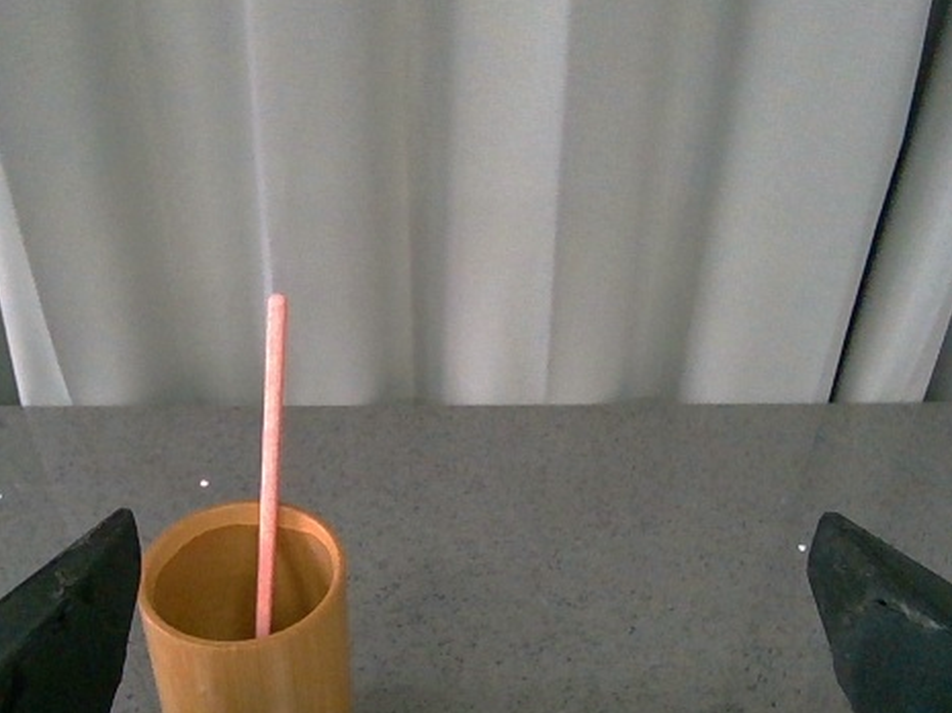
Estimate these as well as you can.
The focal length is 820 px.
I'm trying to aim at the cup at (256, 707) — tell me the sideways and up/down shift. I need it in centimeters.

left 5.9 / down 19.7

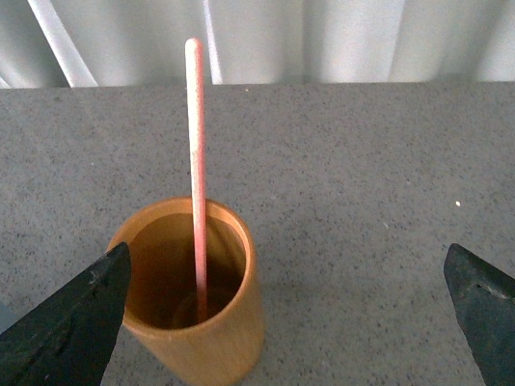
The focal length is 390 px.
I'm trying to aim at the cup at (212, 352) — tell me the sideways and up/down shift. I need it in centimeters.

left 2.7 / down 11.7

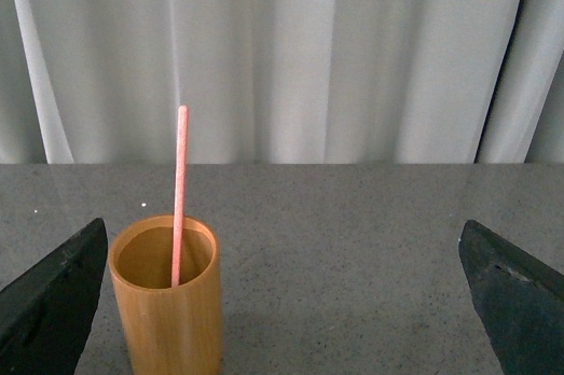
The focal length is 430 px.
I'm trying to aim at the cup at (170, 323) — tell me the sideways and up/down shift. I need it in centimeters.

left 5.7 / down 19.5

